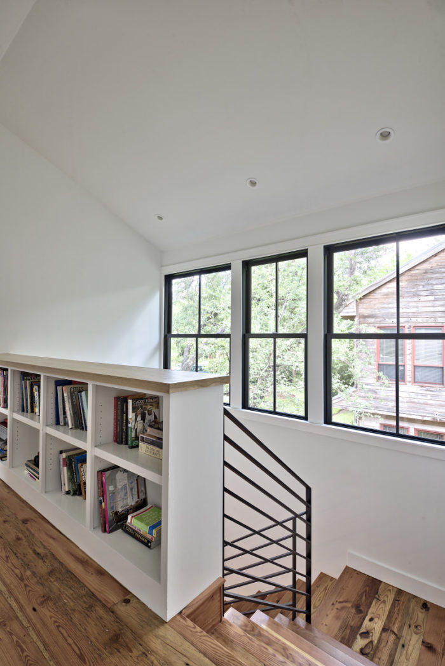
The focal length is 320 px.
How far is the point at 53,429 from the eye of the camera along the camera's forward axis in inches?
70.7

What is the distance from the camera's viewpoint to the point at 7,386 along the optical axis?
2.45 metres

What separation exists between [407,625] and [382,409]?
52.4 inches

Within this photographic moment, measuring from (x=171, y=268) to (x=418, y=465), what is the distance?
10.7ft

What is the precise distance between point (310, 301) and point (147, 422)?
1.89 metres

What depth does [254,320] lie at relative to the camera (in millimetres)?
3369

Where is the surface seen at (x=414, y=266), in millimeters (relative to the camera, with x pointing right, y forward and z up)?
(1453, 2451, 504)

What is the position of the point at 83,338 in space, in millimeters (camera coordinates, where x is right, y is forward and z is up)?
(-1532, 3580, -56)

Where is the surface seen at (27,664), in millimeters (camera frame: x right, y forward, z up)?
(-614, 1022, -1046)

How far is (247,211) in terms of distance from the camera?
3.15 meters

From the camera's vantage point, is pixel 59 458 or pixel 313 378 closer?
pixel 59 458

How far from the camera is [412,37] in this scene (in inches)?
65.1

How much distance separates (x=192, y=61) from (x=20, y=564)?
292cm

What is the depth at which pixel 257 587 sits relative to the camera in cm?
337

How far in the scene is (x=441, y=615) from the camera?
2.08 meters

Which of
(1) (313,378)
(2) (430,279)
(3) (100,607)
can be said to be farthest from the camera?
(1) (313,378)

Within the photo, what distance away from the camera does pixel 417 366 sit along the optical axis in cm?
240

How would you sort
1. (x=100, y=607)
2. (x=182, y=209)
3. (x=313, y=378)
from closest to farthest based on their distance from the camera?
(x=100, y=607) → (x=313, y=378) → (x=182, y=209)

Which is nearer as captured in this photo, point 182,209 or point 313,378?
point 313,378

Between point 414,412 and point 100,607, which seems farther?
point 414,412

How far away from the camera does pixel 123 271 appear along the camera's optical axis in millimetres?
3930

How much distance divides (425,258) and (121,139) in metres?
2.62

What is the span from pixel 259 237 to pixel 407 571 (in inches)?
117
